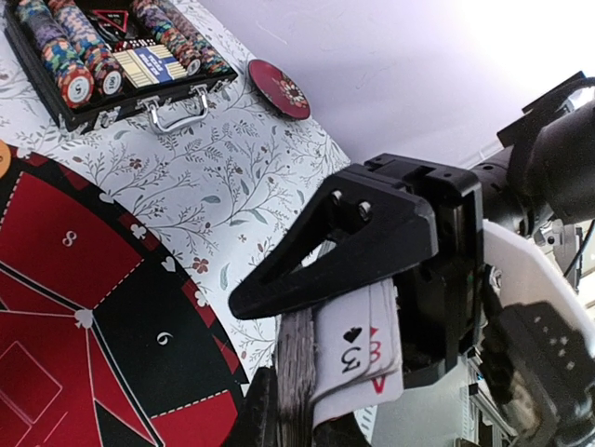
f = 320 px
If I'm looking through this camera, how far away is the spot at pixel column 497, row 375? 0.086 m
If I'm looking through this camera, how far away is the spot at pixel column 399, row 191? 0.116 m
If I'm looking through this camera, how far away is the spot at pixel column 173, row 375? 0.219 m
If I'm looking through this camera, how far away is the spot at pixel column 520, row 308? 0.081 m
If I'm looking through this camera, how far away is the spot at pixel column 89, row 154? 0.255 m
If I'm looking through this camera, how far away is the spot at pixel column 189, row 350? 0.240 m
